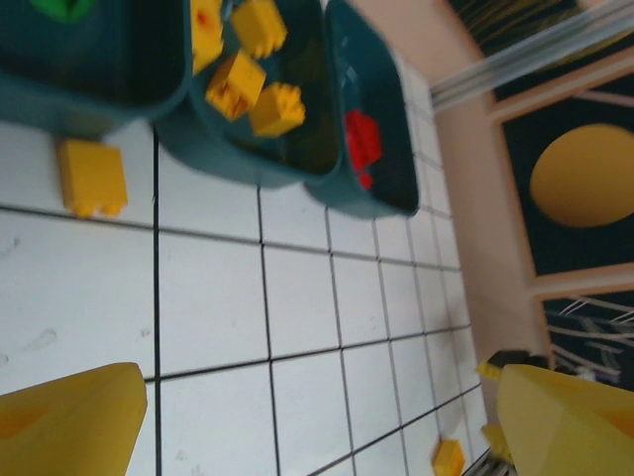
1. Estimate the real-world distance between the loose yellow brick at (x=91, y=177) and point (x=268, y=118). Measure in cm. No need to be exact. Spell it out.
seventeen centimetres
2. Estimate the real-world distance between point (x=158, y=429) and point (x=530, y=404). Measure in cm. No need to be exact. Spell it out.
twenty-three centimetres
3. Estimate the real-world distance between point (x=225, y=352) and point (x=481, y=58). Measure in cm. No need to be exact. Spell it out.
seventy-five centimetres
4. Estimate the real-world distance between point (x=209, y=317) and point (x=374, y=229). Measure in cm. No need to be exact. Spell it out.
twenty-eight centimetres
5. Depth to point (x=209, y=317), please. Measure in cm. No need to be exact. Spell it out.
twenty-nine centimetres
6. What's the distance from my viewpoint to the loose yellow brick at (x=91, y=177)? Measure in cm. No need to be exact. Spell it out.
twenty-three centimetres
